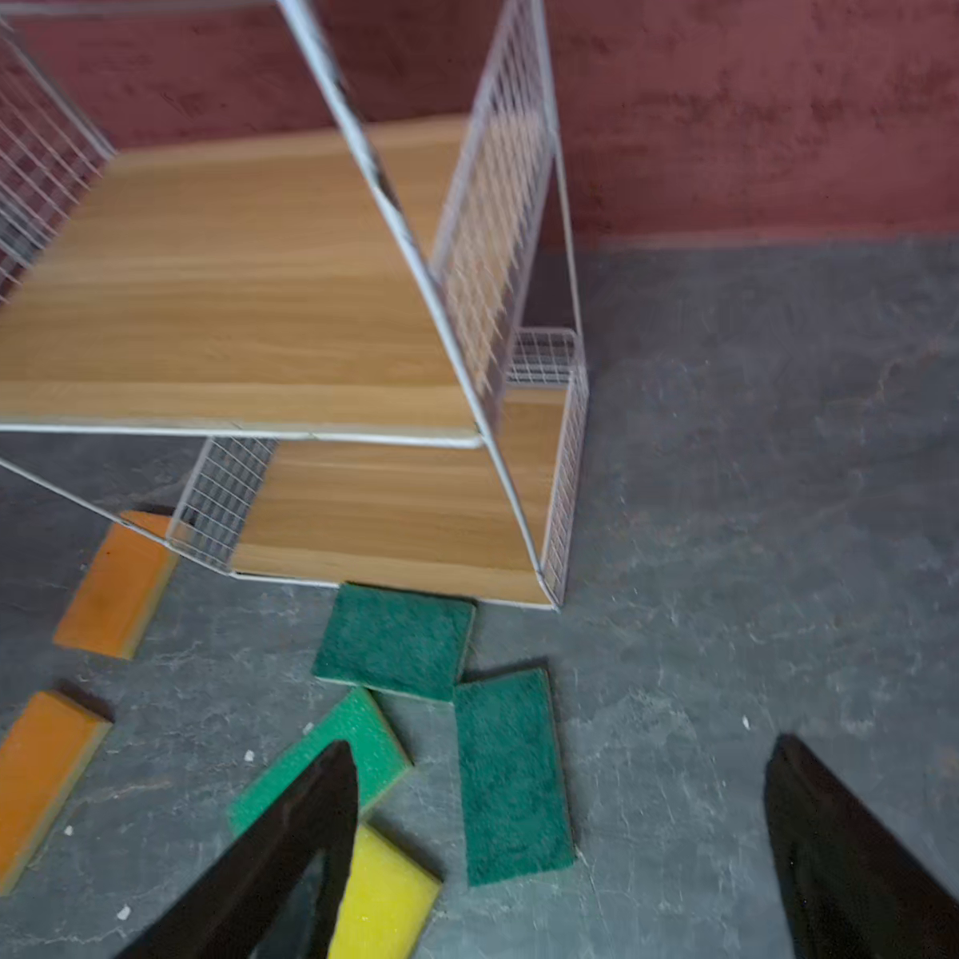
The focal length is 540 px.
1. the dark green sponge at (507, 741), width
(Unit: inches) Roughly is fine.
Close to 3 in.
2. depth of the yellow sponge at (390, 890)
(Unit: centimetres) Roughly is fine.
35 cm, roughly.
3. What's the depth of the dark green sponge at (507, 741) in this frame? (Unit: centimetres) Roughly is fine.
I'd say 38 cm.
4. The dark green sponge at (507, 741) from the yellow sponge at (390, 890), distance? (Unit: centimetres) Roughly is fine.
It comes to 11 cm.
